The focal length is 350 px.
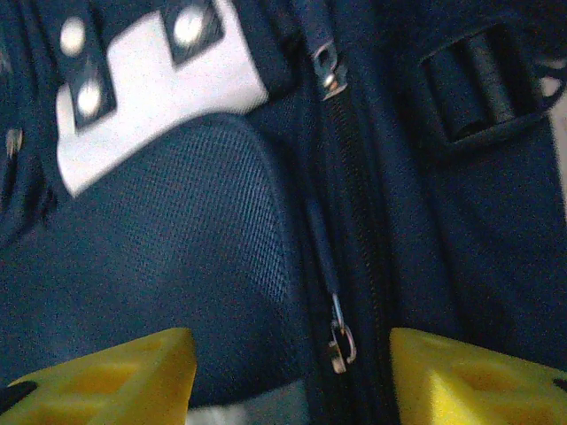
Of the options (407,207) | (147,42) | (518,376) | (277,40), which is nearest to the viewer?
(518,376)

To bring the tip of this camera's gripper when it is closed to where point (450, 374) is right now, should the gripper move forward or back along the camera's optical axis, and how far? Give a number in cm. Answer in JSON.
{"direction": "back", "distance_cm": 2.9}

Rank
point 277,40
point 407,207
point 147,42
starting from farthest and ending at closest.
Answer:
1. point 147,42
2. point 277,40
3. point 407,207

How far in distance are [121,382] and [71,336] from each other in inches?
4.11

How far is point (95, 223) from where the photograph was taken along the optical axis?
0.149 m

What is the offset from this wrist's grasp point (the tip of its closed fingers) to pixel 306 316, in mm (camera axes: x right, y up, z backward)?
(5, 5, -8)

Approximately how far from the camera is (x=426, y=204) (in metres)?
0.099

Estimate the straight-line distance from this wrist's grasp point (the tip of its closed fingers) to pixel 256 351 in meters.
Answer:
0.022

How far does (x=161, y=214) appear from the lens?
130 millimetres

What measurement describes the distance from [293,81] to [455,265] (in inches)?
3.16

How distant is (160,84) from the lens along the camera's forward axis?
0.456 ft

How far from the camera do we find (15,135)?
18.6 centimetres

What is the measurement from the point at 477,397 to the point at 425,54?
0.307 ft

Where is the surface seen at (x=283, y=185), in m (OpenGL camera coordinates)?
(-0.001, 0.010, -0.110)

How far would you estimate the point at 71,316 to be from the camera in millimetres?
155

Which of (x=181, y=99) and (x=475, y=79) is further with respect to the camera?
(x=181, y=99)

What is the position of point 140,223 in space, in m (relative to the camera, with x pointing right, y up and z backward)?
(-0.057, -0.003, -0.135)

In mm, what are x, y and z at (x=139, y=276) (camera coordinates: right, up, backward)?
(-57, -24, -135)

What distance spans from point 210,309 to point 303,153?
6.2 cm

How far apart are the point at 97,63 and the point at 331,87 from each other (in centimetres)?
11.5

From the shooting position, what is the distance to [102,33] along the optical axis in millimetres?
159

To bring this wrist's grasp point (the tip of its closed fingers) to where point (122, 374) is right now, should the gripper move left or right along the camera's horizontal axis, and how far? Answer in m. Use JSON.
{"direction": "left", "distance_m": 0.035}

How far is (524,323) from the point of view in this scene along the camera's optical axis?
3.64 inches

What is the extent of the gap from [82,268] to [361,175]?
0.128 m

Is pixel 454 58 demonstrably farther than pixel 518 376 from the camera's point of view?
Yes

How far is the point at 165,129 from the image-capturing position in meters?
0.133
